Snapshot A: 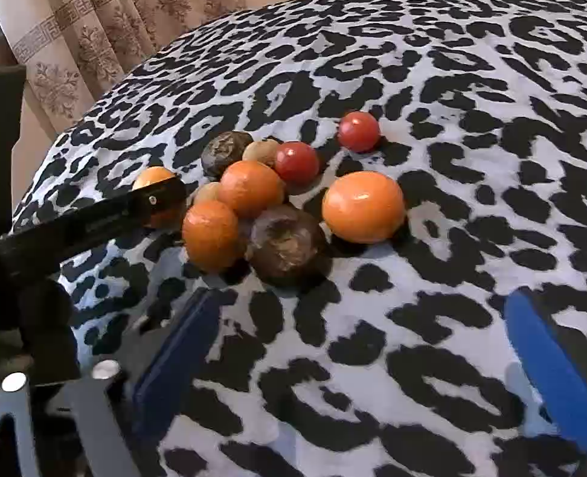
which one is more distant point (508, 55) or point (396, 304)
Of point (508, 55) and point (396, 304), the more distant from the viewpoint is point (508, 55).
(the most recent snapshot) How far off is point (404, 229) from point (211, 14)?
The vector from point (211, 14) to point (404, 229) has a length of 129.7 centimetres.
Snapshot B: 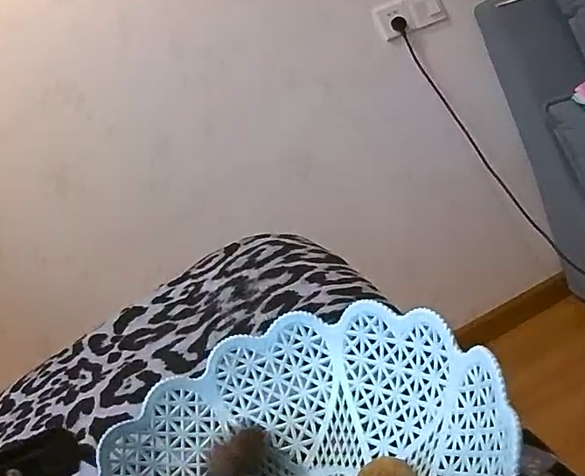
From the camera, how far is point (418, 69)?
Relative to the camera, point (418, 69) sits at a depth of 127.0 centimetres.
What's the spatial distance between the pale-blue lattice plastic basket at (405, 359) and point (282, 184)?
The actual distance between the pale-blue lattice plastic basket at (405, 359) and point (282, 184) is close to 107.9 centimetres.
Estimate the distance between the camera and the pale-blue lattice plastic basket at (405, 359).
In this image, the depth of the pale-blue lattice plastic basket at (405, 359) is roughly 22.8 centimetres.
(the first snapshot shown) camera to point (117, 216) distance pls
Seen from the camera, point (117, 216) lies at a depth of 16.9 centimetres.
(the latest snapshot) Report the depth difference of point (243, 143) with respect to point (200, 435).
Along the optical axis, point (243, 143) is offset behind point (200, 435) by 99.1 centimetres.
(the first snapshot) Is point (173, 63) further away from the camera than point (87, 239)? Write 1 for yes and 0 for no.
1
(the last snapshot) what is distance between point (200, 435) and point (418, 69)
The vector from point (200, 435) to point (418, 69) has a length of 118.4 centimetres.
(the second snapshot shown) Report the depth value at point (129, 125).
Along the camera's viewing axis, point (129, 125) is 121.7 centimetres out.
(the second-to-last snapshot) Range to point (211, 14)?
The picture puts point (211, 14) at a depth of 114.7 centimetres.
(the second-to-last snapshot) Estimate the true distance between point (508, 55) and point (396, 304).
Taking depth into account, point (508, 55) and point (396, 304) are 23.0 centimetres apart.
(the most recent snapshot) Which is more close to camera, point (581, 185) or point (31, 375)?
From the camera's viewpoint, the closer of point (581, 185) and point (31, 375) is point (31, 375).
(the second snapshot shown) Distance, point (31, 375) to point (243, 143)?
A straight line from point (31, 375) to point (243, 143) would be 79.2 centimetres long.
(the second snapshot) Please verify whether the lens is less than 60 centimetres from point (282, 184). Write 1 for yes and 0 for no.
0
